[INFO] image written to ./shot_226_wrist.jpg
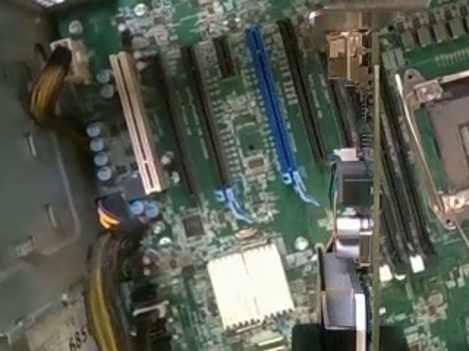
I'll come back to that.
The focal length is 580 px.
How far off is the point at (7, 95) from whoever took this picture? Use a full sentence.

In this image, the depth of the point at (7, 95) is roughly 0.299 metres.

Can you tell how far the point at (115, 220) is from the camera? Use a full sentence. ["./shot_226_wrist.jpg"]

The distance between the lens and the point at (115, 220) is 0.329 metres.

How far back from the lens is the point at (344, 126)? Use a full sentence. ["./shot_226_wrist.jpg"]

The distance between the lens and the point at (344, 126) is 0.348 metres.

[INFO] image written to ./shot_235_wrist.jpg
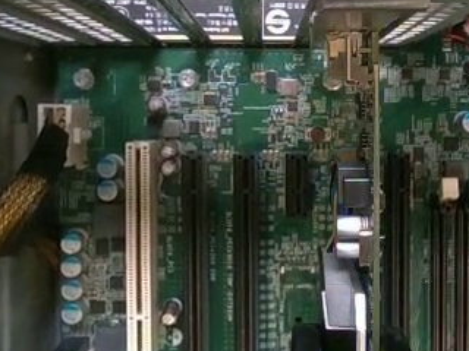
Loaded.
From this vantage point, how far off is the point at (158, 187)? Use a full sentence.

The range from the camera to the point at (158, 187) is 0.237 metres.

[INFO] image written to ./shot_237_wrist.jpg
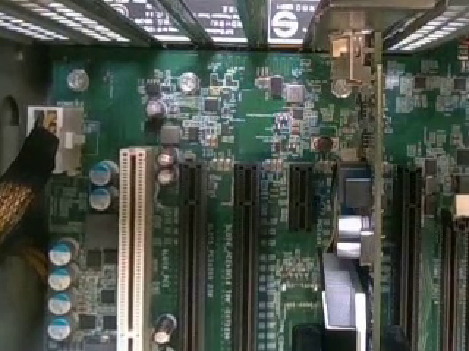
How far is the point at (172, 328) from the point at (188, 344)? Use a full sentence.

Going straight from the point at (172, 328) to the point at (188, 344) covers 0.009 metres.

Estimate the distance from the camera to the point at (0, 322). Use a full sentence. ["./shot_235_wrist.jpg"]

The distance between the lens and the point at (0, 322) is 0.212 metres.

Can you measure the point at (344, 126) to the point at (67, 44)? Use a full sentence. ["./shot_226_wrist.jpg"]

In the real scene, the point at (344, 126) and the point at (67, 44) are separated by 0.171 metres, point to point.

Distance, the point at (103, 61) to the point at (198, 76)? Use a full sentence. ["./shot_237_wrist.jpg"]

Measured point to point, the point at (103, 61) and the point at (198, 76) are 0.037 metres apart.

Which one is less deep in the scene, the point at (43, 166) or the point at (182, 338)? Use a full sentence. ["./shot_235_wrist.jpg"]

Measured from the camera, the closer of the point at (43, 166) and the point at (182, 338) is the point at (43, 166).

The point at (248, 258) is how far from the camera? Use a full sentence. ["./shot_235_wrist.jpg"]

The depth of the point at (248, 258) is 0.238 metres.

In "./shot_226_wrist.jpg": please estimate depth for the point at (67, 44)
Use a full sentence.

Along the camera's viewing axis, the point at (67, 44) is 0.341 metres out.

